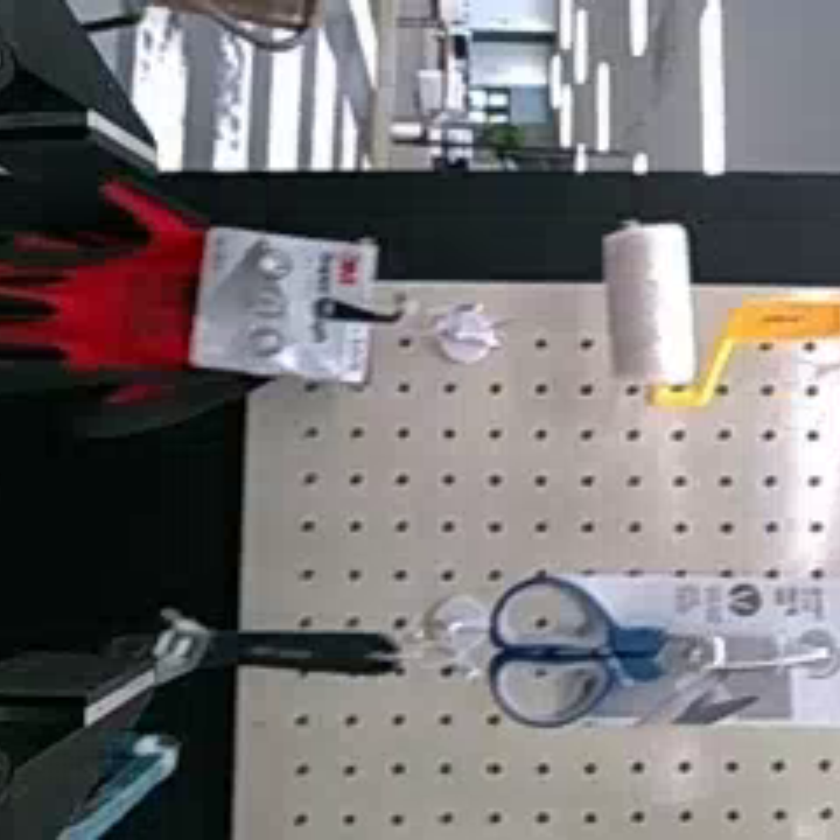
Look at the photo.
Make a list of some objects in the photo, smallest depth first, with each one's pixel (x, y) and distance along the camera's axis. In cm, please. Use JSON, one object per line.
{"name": "blue handled scissors", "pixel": [558, 656], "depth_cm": 37.6}
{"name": "white product card", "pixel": [260, 295], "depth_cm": 39.0}
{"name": "black handled tool", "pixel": [187, 645], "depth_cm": 39.3}
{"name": "clear plastic hook", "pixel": [453, 631], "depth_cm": 45.1}
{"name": "clear plastic hook", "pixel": [463, 334], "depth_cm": 47.0}

